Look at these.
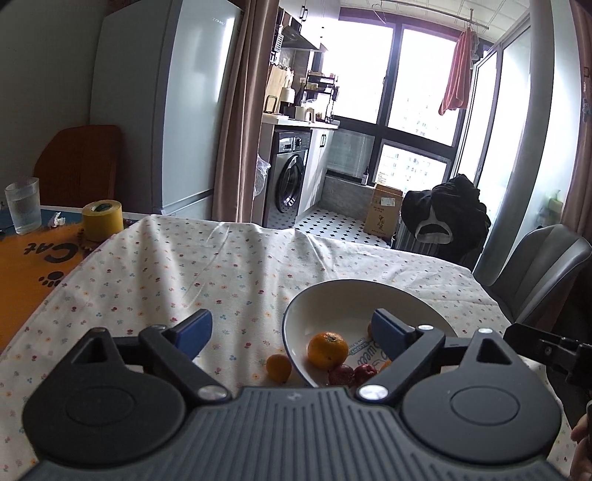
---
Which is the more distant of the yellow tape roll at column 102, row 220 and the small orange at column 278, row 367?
the yellow tape roll
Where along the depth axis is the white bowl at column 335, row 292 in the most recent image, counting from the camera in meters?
0.339 metres
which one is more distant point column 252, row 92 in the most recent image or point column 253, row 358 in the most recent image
point column 252, row 92 in the most recent image
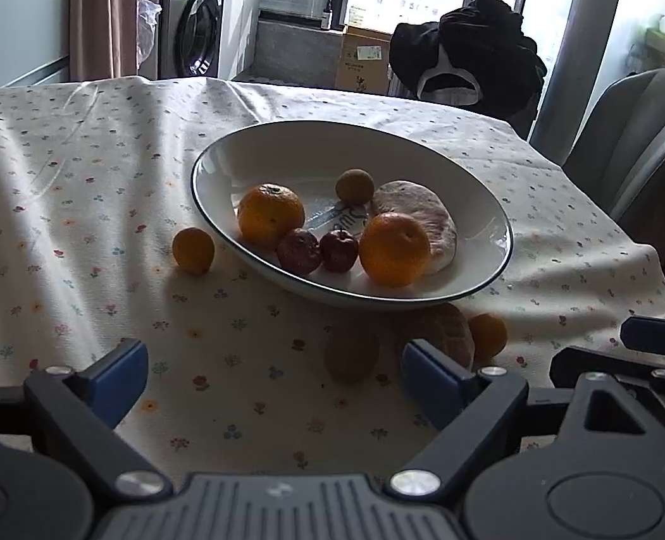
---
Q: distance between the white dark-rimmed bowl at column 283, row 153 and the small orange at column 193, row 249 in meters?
0.125 metres
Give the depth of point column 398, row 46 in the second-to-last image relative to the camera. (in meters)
2.093 metres
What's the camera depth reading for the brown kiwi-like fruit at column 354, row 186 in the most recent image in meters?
0.333 metres
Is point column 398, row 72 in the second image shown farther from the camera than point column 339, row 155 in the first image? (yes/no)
no
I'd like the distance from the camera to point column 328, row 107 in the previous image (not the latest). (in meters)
2.509 metres
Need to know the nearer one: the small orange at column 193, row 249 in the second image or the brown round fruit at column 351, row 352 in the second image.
the brown round fruit
